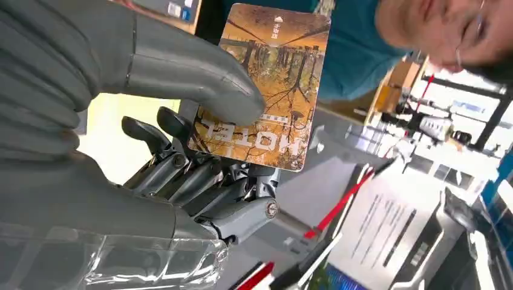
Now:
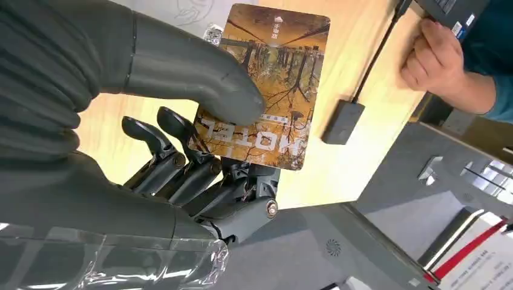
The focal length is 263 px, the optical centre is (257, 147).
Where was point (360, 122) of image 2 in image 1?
[105, 112]
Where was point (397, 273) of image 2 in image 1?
[275, 239]
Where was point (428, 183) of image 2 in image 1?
[318, 152]
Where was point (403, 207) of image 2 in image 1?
[304, 177]
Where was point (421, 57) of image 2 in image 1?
hidden
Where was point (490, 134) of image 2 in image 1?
[346, 100]
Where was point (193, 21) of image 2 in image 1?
out of view
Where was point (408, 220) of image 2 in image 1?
[312, 188]
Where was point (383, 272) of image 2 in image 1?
[262, 241]
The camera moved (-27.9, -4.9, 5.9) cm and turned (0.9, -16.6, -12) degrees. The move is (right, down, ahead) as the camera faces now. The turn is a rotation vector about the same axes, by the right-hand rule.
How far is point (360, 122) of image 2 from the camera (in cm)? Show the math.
Same point in image 1: (105, 112)
Lens distortion: small
With the camera's turn undone = (105, 112) rotated by (-0.9, 16.6, 12) degrees = (203, 100)
Disparity in x = 203 - 360 = -157 px
Pixels from centre = 203 - 257 = -54 px
Depth = (focal length · move right - pixels from centre · move ahead) / disparity = (263 · (-27.9) - (-54) · 5.9) / (-157) = (-7337.7 - (-318.6)) / (-157) = -7019.1 / (-157) = 44.7 cm
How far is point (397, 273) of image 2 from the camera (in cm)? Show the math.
Same point in image 1: (275, 239)
Lens distortion: small
With the camera's turn undone = (275, 239) rotated by (-0.9, 16.6, 12) degrees = (333, 259)
Disparity in x = 333 - 397 = -64 px
Pixels from centre = 333 - 257 = 76 px
Depth = (focal length · move right - pixels from centre · move ahead) / disparity = (263 · (-27.9) - 76 · 5.9) / (-64) = (-7337.7 - 448.4) / (-64) = -7786.1 / (-64) = 121.7 cm
